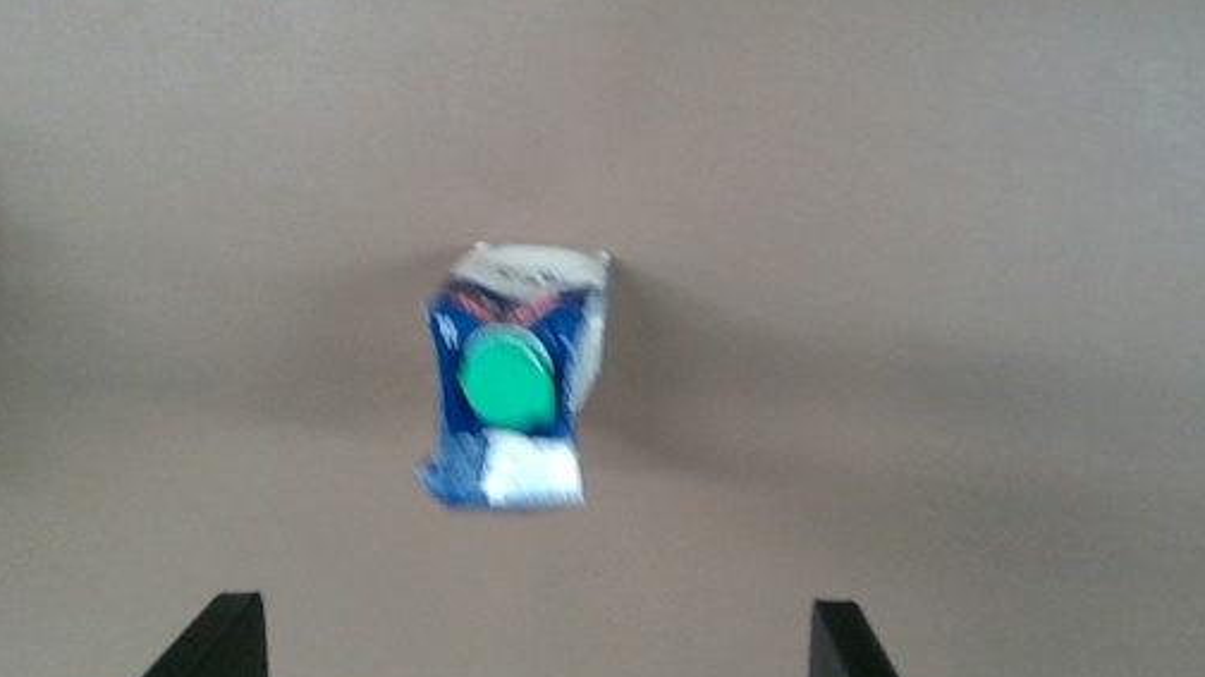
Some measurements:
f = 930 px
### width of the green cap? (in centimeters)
Approx. 3.3 centimeters

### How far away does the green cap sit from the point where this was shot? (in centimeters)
Approx. 32.7 centimeters

